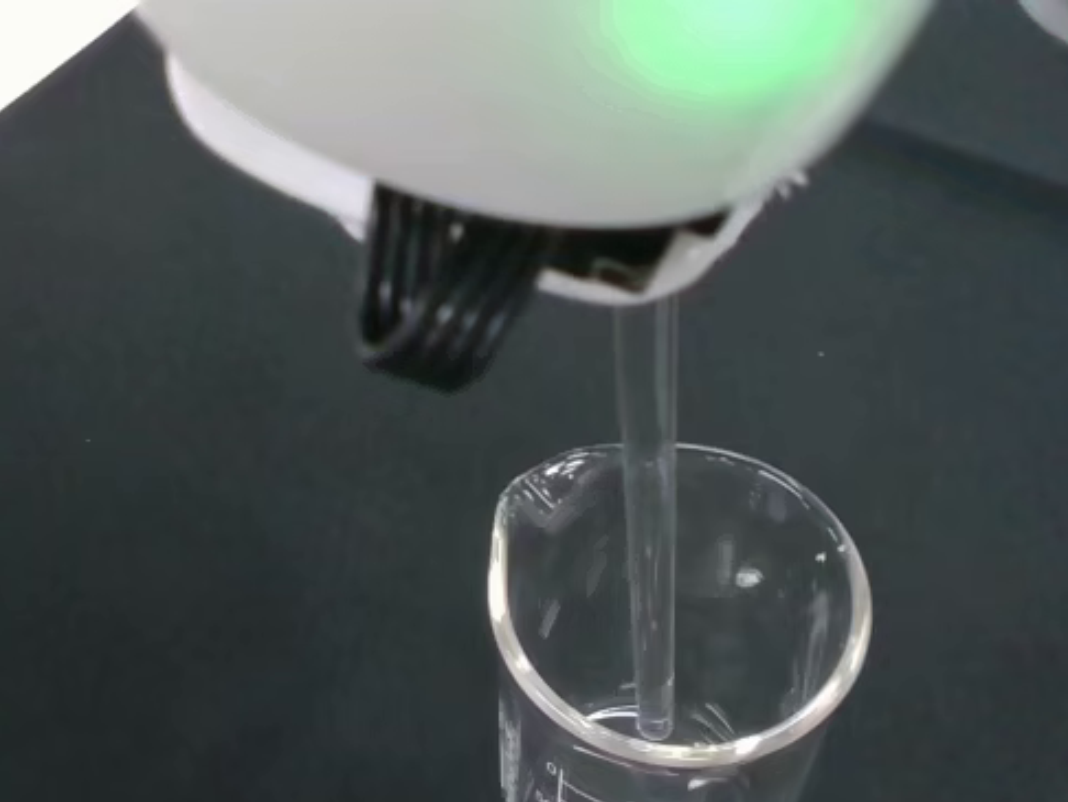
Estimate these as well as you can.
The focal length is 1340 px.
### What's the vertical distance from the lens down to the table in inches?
12.1 inches

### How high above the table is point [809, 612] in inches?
3.4 inches

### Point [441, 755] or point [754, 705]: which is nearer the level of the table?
point [441, 755]

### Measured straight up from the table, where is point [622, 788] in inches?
3.2 inches

